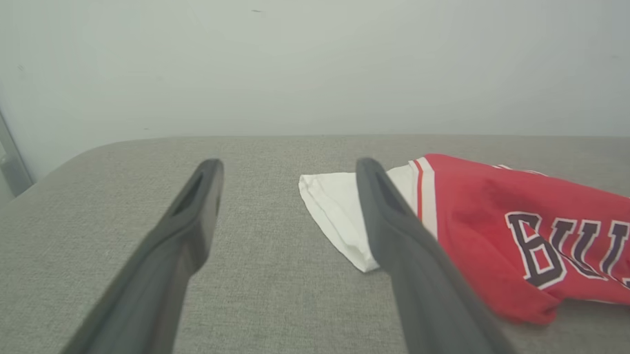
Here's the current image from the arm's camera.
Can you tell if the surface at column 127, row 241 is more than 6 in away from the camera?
yes
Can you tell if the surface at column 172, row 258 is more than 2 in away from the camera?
yes
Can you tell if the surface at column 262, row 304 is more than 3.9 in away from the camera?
yes
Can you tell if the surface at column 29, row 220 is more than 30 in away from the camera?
no
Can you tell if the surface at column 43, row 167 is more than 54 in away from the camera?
no
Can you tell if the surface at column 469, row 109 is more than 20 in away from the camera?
yes
